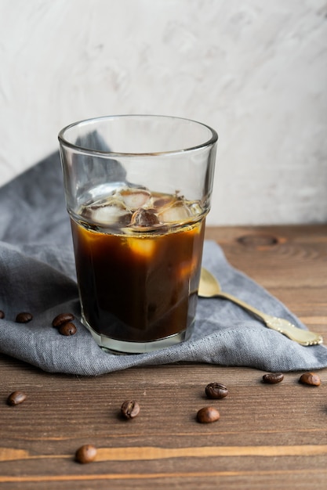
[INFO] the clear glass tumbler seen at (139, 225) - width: 75 mm
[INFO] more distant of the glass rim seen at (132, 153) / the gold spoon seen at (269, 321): the gold spoon
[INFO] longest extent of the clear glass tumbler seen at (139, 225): 134 mm
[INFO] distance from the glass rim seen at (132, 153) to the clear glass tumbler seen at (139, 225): 46 mm
